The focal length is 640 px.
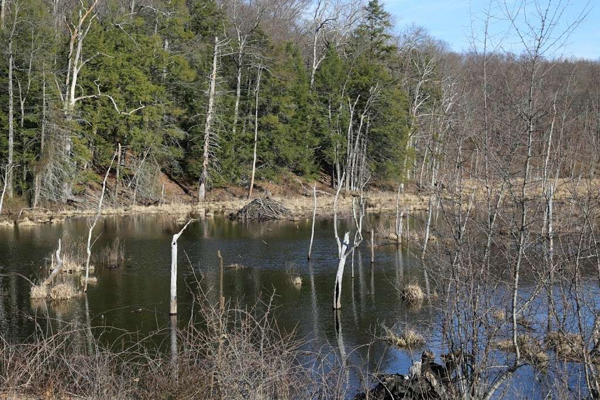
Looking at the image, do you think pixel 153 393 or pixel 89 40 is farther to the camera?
pixel 89 40

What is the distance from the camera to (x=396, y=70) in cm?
5778

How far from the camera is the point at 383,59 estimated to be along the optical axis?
55938 mm

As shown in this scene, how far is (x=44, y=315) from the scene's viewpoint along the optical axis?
1683 cm

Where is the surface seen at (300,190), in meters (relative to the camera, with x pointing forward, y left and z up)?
(52.34, -0.07, 0.77)

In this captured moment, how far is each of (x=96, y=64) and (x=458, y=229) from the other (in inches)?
1596

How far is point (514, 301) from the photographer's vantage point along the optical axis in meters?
7.39

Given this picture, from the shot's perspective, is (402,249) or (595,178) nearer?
(595,178)

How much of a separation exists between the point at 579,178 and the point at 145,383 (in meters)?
6.82

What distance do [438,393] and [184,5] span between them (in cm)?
4645

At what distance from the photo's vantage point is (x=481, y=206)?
553 inches

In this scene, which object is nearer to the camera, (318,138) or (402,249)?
(402,249)

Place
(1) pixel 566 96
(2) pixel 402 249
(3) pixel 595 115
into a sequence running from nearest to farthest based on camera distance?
(1) pixel 566 96 < (3) pixel 595 115 < (2) pixel 402 249

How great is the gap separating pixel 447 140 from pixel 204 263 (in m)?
17.3

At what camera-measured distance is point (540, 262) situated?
8.15m

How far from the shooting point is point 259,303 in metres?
18.6

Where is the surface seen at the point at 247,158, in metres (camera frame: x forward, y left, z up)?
(50.19, 4.11, 3.26)

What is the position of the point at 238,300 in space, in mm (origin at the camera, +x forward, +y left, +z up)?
(18625, 1781, -2915)

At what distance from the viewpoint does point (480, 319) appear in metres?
7.61

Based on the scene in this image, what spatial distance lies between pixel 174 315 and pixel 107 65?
30.9 meters

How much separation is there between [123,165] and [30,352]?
114ft

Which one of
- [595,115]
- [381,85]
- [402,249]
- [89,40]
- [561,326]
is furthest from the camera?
[381,85]

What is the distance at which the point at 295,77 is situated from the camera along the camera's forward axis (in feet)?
173
